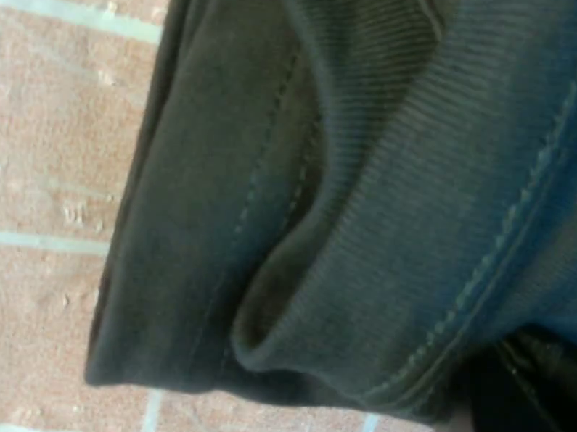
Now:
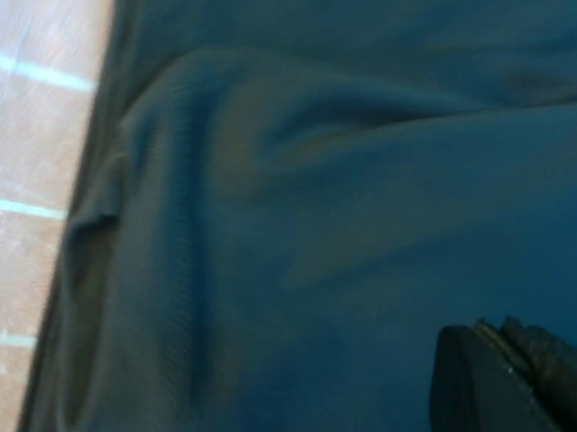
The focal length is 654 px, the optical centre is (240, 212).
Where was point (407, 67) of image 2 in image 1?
out of view
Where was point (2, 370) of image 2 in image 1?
[105, 90]
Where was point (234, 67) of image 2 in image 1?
out of view
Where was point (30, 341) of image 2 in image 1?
[155, 43]
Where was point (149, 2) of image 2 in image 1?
out of view
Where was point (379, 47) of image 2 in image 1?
out of view
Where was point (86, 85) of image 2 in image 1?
out of view
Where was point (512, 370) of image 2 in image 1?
on the gripper
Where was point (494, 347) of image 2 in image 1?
on the gripper
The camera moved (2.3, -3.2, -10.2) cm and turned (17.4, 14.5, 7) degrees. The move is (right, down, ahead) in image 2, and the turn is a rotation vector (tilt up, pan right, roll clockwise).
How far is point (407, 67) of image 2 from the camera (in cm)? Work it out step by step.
In image 1: out of view, so can't triangulate
Depth ≈ 24.2 cm
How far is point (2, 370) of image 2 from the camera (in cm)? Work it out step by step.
In image 1: (105, 90)
Lens distortion: small
Without the rotation = (105, 90) rotated by (-17.4, -14.5, -7) degrees = (-83, 319)
Disparity in x = -83 - 2 = -85 px
Pixels from centre = -83 - 240 = -323 px
Depth = (focal length · move right - pixels from centre · move ahead) / disparity = (654 · 2.3 - (-323) · (-10.2)) / (-85) = (1504.2 - 3294.6) / (-85) = -1790.4 / (-85) = 21.1 cm
